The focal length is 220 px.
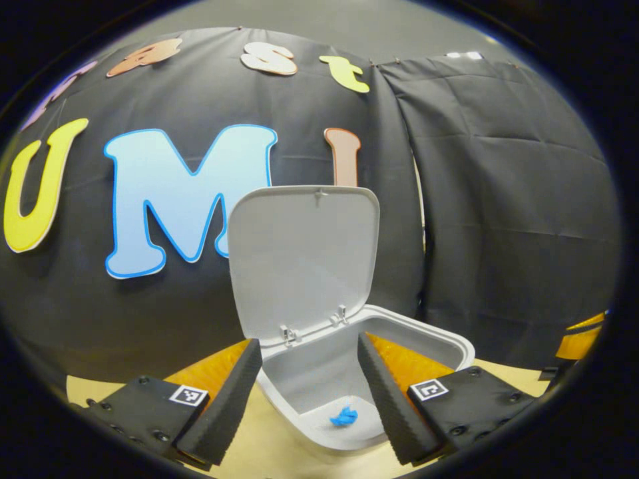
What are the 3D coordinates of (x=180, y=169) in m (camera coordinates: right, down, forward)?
(-0.266, -0.158, 0.329)

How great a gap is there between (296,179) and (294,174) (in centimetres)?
1.6

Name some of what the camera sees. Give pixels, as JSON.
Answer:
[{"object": "crumpled paper", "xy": [343, 417]}]

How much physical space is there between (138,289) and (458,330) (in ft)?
3.281

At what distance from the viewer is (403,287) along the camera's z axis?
716 mm

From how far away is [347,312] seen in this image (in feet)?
0.975

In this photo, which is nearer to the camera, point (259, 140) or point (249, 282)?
point (249, 282)

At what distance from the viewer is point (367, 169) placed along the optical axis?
65.5 cm

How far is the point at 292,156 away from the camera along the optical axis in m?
0.480

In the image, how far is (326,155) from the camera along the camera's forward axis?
543 millimetres

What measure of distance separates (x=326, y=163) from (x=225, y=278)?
1.351 ft

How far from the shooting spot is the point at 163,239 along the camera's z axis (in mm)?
321

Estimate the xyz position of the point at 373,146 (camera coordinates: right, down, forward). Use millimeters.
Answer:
(195, -372, 668)

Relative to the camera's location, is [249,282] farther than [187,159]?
No

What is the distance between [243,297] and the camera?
200 millimetres

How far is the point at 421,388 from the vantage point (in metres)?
0.061

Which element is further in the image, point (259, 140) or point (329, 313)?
point (259, 140)

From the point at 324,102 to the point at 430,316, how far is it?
968mm
